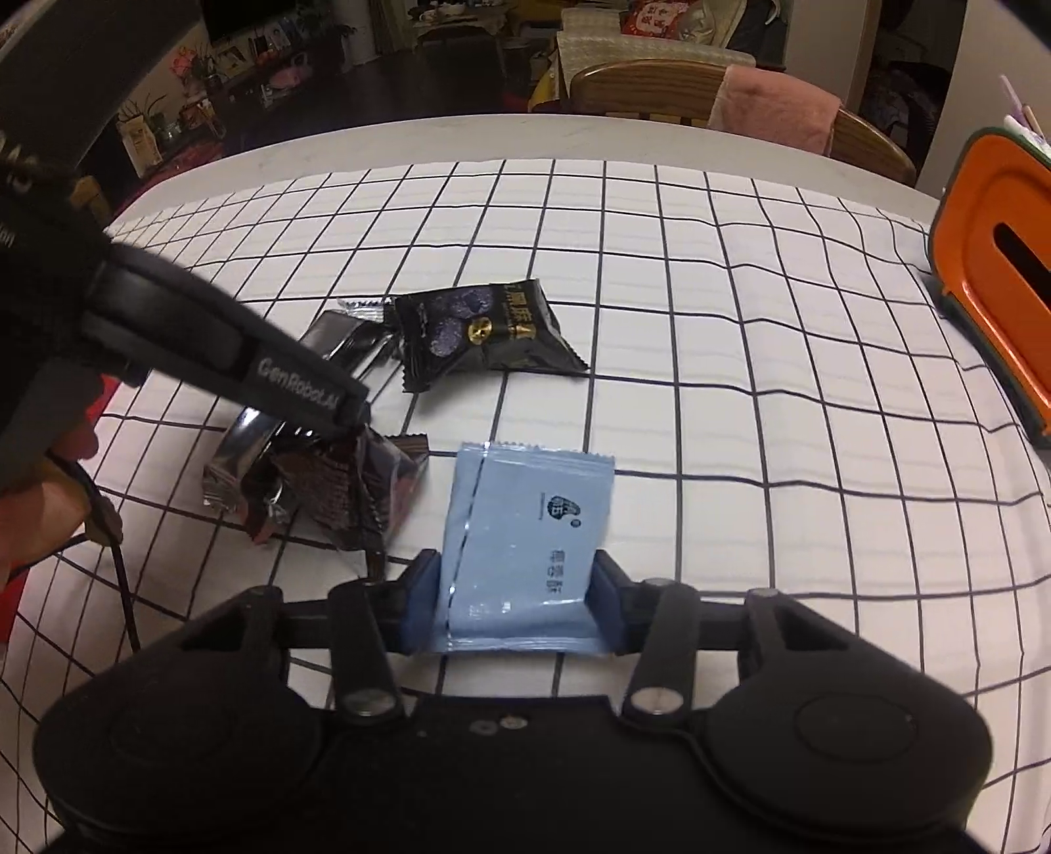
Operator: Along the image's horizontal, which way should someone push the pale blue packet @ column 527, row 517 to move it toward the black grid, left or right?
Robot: right
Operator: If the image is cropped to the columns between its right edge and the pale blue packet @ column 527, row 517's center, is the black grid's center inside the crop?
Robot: yes
